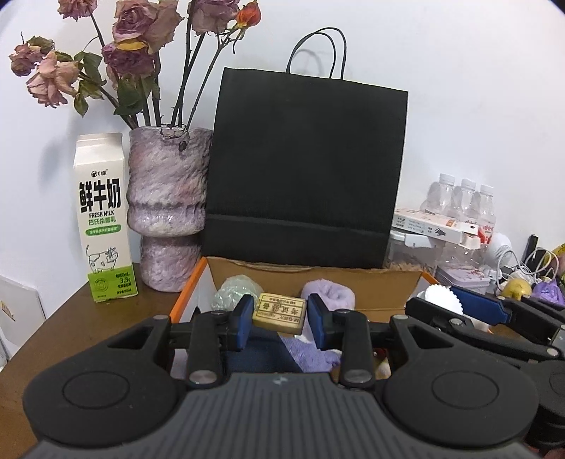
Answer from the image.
the spot at pixel column 488, row 208 range from camera: 16.7 inches
distance from camera to the spot at pixel column 456, row 352: 2.4 inches
the spot at pixel column 202, row 218 distance from viewpoint: 13.8 inches
lens-to-spot at pixel column 305, row 221 distance: 13.5 inches
the spot at pixel column 397, row 169 camera range: 12.4 inches
Euclidean distance the spot at pixel column 315, row 367 to the spot at pixel column 357, row 136: 10.7 inches
viewer distance to the spot at pixel column 357, row 136: 12.1 inches
